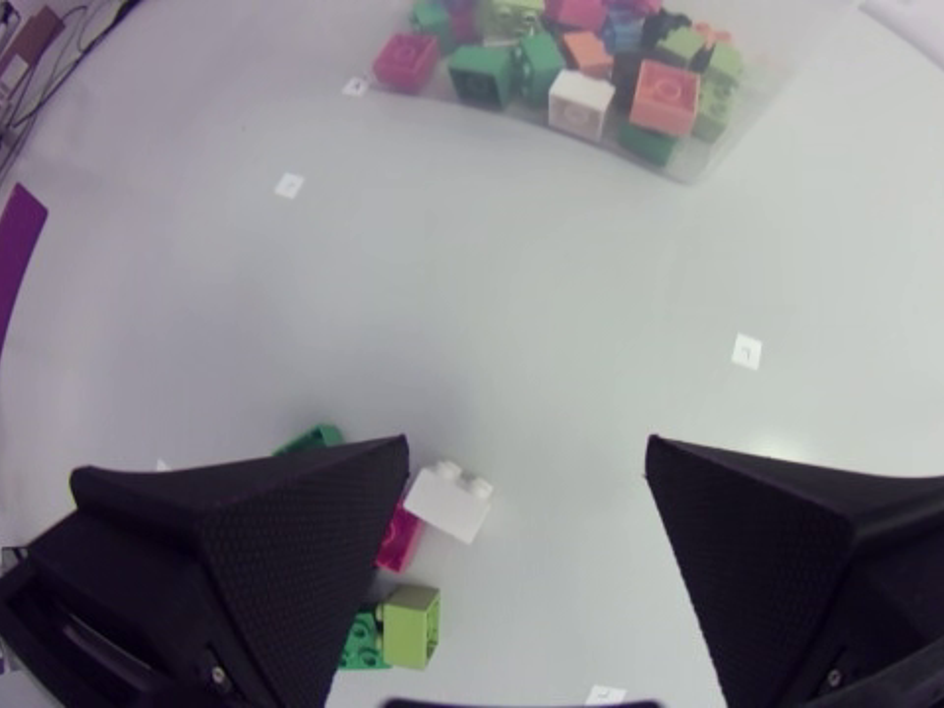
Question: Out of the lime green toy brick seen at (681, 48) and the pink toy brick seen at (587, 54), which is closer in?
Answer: lime green toy brick

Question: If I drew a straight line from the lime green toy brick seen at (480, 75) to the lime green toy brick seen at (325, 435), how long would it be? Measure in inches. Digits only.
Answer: 7.8

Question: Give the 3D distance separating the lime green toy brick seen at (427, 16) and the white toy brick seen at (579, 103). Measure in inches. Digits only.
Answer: 3.5

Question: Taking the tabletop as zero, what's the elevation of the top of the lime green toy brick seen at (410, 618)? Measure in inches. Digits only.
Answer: 1.2

